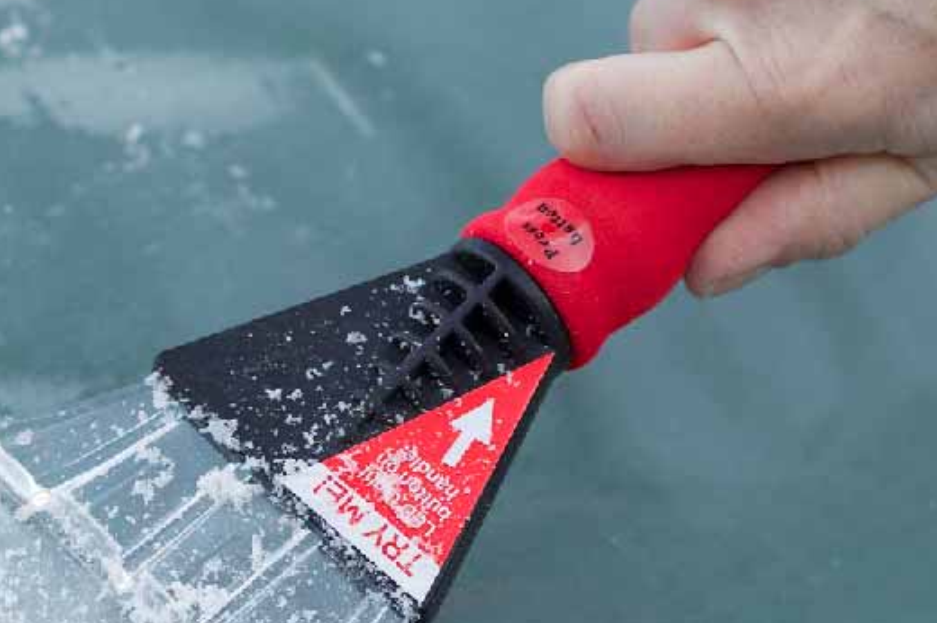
I want to know how far the ice scraper @ (278, 519) is from the camera.
Estimated at 45.8 centimetres.
